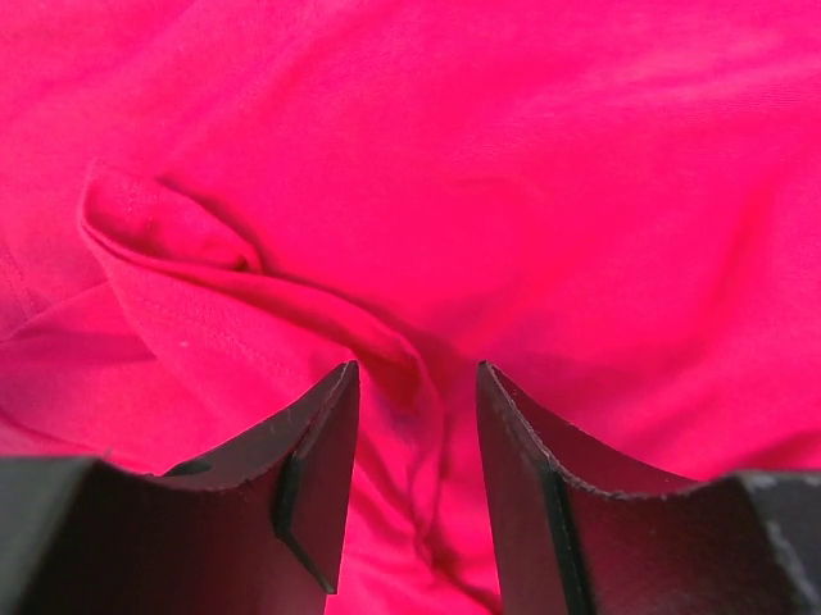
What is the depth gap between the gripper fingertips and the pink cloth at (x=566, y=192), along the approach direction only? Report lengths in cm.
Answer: 4.2 cm.
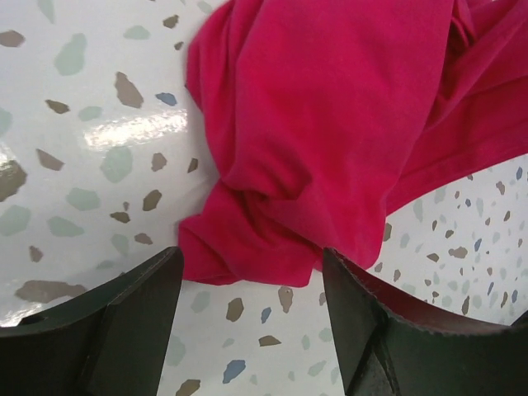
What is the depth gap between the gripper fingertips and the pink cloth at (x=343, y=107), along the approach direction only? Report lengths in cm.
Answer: 8.1 cm.
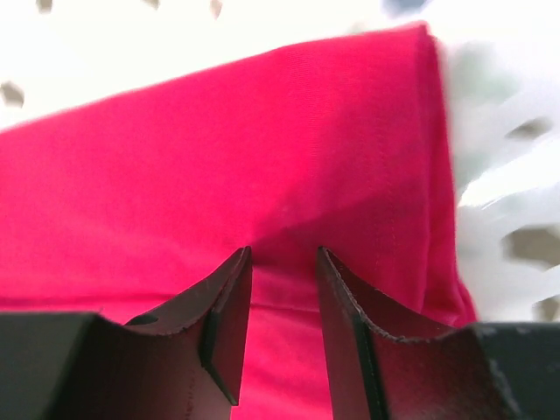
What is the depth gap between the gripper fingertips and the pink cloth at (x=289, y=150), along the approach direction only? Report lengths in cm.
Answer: 2.5 cm.
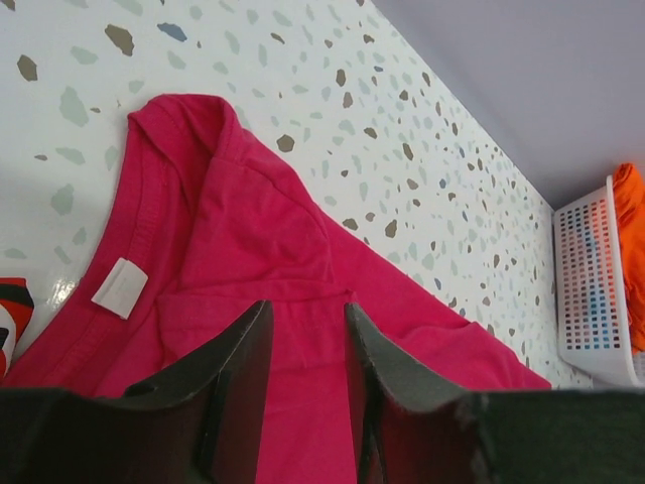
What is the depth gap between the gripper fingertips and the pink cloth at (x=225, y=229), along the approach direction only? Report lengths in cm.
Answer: 9.7 cm.
